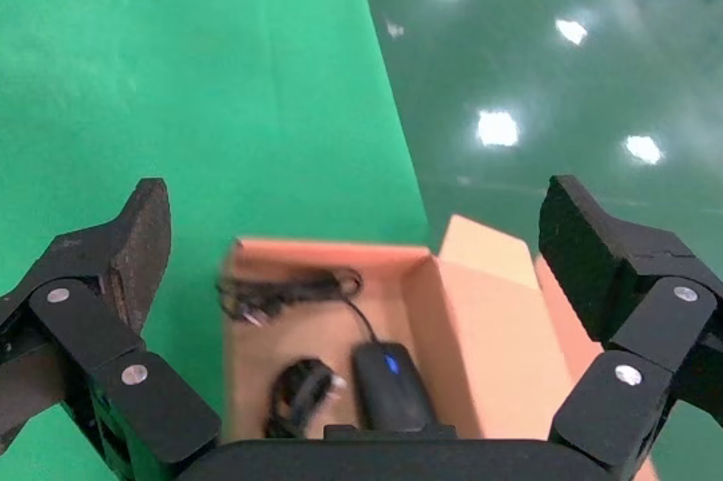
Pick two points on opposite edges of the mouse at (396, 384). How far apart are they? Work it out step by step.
True span ≈ 5.4 cm
Edge pixels: (358, 399), (419, 376)
Apparent span = √((419 − 358)² + (399 − 376)²) = 65 px
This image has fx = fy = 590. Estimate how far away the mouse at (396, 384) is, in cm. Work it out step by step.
Distance from the camera = focal length × true span ÷ apparent span = 590 × 5.4 ÷ 65 = 49.0 cm
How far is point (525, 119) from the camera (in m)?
1.788
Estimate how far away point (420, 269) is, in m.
0.520
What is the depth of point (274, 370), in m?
0.443
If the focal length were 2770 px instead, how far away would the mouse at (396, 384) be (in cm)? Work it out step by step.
Distance from the camera = focal length × true span ÷ apparent span = 2770 × 5.4 ÷ 65 = 230.1 cm
